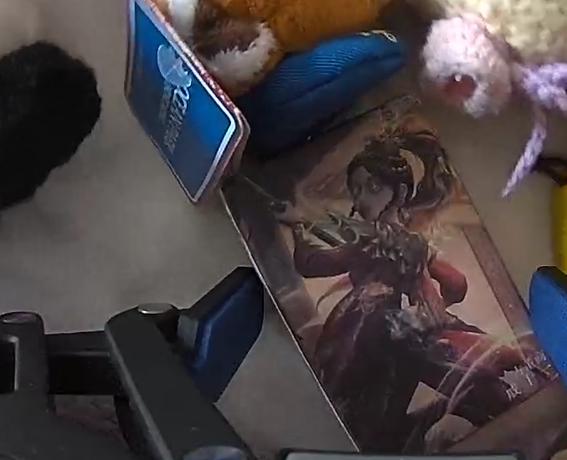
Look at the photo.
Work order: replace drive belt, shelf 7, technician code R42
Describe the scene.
A gripper with black arms and blue pads reaches over a pale surface where an illustrated card lies. Around it are a blue card with rounded corners, some soft plush or knitted items, and a fuzzy black object on the left.
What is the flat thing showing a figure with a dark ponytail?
It is a flat card or print with an illustration of a person in dark and red clothing.
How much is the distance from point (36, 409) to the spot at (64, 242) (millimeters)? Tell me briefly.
Somewhere around 95 mm.
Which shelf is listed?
Shelf 7
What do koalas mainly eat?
Koalas mainly eat eucalyptus leaves.
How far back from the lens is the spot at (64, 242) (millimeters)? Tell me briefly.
Roughly 163 mm.
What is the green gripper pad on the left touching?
The gripper pads are blue, not green, and the left one is next to the illustrated card without clearly holding anything.
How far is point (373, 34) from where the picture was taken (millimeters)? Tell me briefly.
Estimated at 134 mm.
